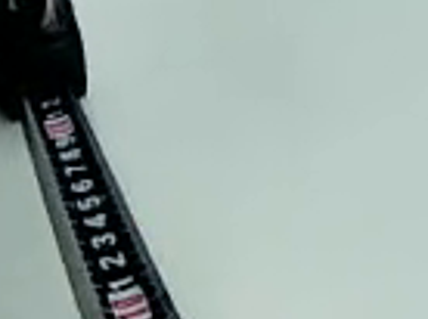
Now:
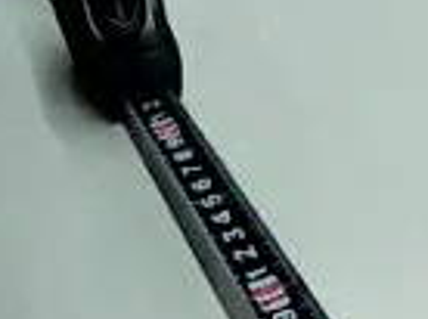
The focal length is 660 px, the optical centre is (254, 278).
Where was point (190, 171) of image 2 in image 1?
[74, 171]
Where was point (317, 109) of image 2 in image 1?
[228, 114]
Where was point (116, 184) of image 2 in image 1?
[6, 181]
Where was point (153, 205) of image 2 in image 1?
[35, 205]
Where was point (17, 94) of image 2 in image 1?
out of view
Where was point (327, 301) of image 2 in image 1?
out of view
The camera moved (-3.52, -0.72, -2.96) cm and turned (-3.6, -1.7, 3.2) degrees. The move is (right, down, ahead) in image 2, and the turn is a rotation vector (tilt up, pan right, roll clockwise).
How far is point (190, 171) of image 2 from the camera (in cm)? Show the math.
Match in image 1: (74, 171)
Lens distortion: too large to triangulate
Estimated depth ~ 25.7 cm
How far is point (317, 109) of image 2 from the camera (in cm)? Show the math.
Match in image 1: (228, 114)
Lens distortion: too large to triangulate
Estimated depth ~ 28.7 cm
